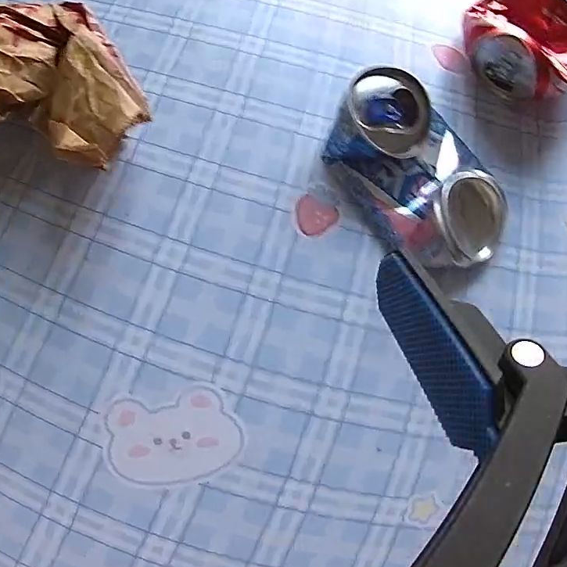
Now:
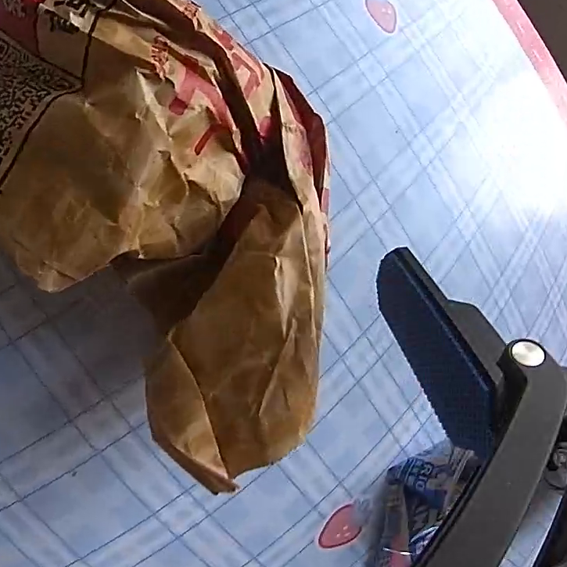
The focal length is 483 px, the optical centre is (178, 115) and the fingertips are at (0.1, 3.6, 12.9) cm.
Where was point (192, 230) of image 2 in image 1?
[41, 79]
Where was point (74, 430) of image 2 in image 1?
[72, 234]
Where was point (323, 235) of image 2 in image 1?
[97, 38]
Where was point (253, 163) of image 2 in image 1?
[55, 39]
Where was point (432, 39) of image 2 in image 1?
out of view
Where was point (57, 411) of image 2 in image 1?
[57, 229]
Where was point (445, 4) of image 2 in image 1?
out of view
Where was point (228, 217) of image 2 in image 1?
[55, 64]
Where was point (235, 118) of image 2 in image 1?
[31, 27]
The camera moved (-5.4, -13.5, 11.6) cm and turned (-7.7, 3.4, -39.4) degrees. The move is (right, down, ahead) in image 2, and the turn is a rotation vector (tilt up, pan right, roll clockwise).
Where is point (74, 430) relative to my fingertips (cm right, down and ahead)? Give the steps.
Same point in image 1: (72, 234)
Lens distortion: too large to triangulate
Depth by eye ≈ 14.1 cm
Right of the camera ≈ -3.7 cm
Down from the camera ≈ 11.1 cm
Offset = (right, down, depth) − fingertips = (-3.7, 11.1, 14.1) − (0.1, 3.6, 12.9) = (-3.8, 7.5, 1.2) cm
Between the fingers? no
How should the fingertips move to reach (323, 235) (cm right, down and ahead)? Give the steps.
Same point in image 1: (97, 38)
Lens distortion: small
With the camera's turn undone = (97, 38) rotated by (7.7, -3.4, 39.4) degrees = (159, -72)
Disparity in y = -72 − 235 = -307 px
Pixels from centre = -72 − 115 = -187 px
Depth = (focal length × move down − pixels from centre × move ahead) / disparity = (483 × (-13.5) − (-187) × 11.6) / (-307) = (-6520.5 − (-2169.2)) / (-307) = -4351.3 / (-307) = 14.2 cm
Right of the camera ≈ 4.5 cm
Down from the camera ≈ 3.7 cm
Offset = (right, down, depth) − fingertips = (4.5, 3.7, 14.2) − (0.1, 3.6, 12.9) = (4.4, 0.1, 1.3) cm
Between the fingers? maybe
